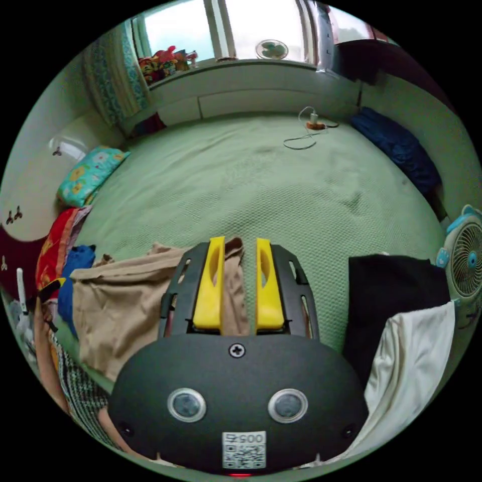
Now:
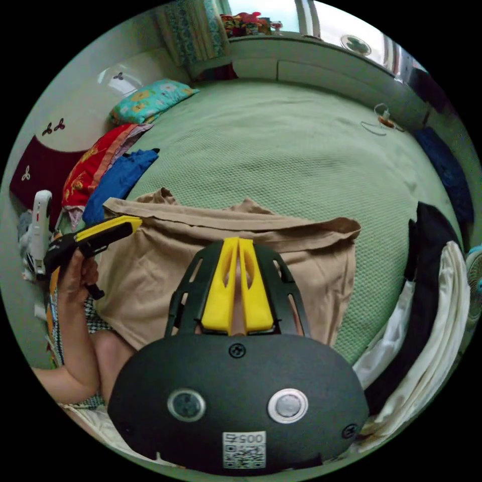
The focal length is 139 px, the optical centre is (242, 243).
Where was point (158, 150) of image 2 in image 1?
[94, 247]
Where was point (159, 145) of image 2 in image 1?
[97, 235]
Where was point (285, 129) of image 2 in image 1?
[188, 200]
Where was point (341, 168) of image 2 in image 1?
[245, 237]
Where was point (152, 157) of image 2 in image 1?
[91, 258]
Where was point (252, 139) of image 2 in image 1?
[157, 228]
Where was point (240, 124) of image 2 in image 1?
[151, 205]
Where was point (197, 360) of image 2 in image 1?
on the gripper
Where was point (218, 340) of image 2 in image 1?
on the gripper
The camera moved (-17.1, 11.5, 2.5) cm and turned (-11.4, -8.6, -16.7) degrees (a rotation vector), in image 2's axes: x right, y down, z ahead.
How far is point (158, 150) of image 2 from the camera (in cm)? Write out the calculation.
In image 1: (94, 247)
Lens distortion: too large to triangulate
Depth ≈ 36.9 cm
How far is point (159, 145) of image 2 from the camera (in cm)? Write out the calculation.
In image 1: (97, 235)
Lens distortion: too large to triangulate
Depth ≈ 39.9 cm
